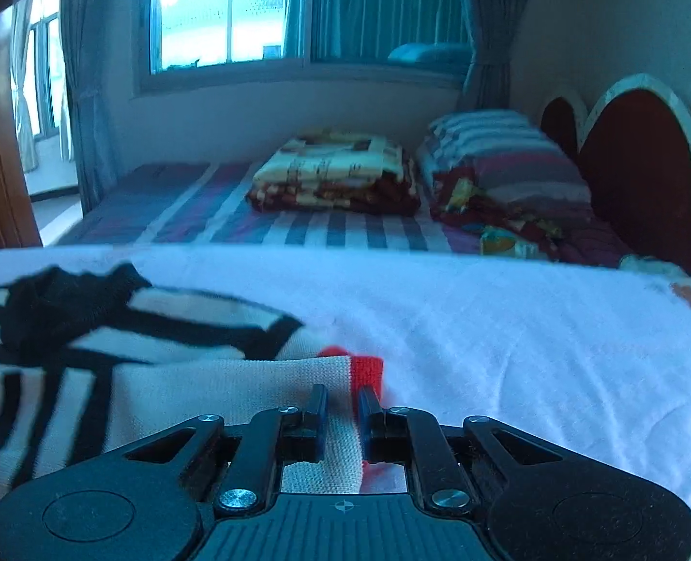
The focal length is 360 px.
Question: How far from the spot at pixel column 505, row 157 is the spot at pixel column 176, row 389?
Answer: 43.2 inches

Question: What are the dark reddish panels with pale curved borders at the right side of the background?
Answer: Bed headboards

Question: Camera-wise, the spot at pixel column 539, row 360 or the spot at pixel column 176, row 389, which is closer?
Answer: The spot at pixel column 176, row 389

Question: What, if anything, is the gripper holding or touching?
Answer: It seems to be at the red-edged end of a black-and-white striped knit garment, though a firm grip isn't clear.

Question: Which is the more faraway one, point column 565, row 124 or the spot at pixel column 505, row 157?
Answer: Point column 565, row 124

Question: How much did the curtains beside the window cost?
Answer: I can't tell what the curtains cost from the photo.

